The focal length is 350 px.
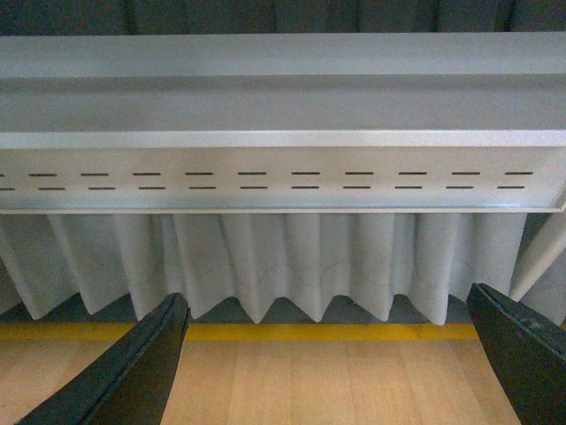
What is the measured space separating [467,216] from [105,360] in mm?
715

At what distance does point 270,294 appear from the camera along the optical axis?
0.707 m

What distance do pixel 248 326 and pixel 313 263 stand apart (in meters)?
0.188

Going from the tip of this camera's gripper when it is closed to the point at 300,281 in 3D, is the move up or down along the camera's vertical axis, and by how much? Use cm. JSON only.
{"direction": "down", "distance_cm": 10.8}

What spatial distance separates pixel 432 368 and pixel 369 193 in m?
0.376

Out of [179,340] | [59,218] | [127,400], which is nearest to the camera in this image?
[127,400]

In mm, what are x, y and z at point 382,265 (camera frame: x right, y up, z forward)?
(204, -99, 723)

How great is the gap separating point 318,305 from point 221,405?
0.850 feet

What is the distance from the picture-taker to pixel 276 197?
0.652 metres

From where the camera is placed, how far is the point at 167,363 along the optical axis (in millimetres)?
88

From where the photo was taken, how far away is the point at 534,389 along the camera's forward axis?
7.6 cm

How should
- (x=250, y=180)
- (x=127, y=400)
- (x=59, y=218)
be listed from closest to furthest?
(x=127, y=400) → (x=250, y=180) → (x=59, y=218)

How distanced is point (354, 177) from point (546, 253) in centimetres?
37.6

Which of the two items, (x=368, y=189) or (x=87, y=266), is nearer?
(x=368, y=189)

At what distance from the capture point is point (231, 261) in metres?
0.734

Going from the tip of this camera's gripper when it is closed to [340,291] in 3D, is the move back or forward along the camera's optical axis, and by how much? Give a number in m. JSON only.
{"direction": "forward", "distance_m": 0.609}

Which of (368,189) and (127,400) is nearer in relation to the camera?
(127,400)

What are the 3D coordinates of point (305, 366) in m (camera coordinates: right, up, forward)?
(0.045, -0.303, 0.712)

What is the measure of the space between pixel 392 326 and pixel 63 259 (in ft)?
2.274

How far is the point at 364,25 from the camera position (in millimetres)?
470

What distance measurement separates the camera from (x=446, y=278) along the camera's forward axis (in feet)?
2.259

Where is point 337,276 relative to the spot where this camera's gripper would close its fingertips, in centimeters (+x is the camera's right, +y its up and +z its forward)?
(10.2, -10.0, 61.8)

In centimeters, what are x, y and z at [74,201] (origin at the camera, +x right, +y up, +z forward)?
(-38.8, 2.9, 65.0)

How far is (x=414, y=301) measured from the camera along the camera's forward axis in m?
0.708

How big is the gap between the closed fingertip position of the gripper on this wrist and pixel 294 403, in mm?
642

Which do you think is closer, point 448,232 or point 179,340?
point 179,340

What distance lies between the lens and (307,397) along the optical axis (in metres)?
0.662
